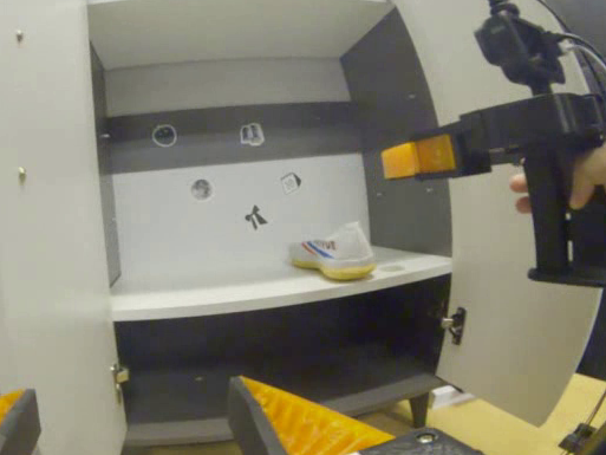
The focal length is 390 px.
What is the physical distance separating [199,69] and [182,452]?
0.781m

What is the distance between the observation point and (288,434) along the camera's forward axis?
117mm

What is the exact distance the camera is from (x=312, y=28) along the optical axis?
0.615 metres

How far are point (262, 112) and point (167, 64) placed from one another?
0.223 metres

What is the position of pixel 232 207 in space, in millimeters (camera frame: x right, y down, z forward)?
(-134, -43, 708)

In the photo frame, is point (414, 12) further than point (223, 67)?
No

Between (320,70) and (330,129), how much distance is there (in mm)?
155

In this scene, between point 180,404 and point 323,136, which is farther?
point 323,136

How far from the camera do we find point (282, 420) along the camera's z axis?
128mm

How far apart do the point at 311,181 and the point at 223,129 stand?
20.9 cm

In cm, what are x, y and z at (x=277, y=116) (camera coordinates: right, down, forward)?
(-4.1, -24.8, 73.3)

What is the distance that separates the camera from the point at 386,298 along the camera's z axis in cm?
72.6

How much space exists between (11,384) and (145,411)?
0.356 meters

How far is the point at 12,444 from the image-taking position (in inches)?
3.23

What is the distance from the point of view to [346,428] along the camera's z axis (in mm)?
119

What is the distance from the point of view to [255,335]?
2.276 feet

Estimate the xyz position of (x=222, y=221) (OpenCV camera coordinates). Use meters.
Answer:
(-0.152, -0.013, 0.704)

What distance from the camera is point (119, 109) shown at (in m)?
0.617

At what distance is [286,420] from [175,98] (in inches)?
26.96

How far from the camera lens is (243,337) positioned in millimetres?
686

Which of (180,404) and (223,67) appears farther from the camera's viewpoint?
(223,67)
